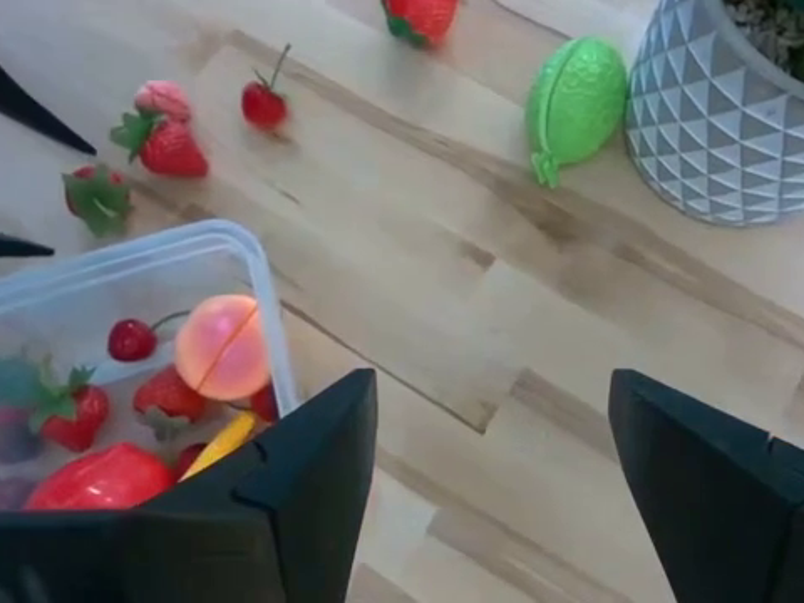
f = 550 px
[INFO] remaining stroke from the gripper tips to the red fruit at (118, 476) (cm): 10.8
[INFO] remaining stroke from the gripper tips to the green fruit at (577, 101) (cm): 21.0
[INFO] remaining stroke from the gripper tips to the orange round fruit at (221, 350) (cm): 13.7
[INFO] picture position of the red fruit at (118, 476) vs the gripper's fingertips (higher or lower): lower
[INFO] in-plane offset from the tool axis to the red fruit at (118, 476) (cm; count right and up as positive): [-16.7, -10.8]
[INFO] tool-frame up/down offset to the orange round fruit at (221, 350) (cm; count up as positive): -5.8
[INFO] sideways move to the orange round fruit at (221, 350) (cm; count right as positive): -12.3
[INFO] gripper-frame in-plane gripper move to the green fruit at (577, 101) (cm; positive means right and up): [5.3, 5.4]
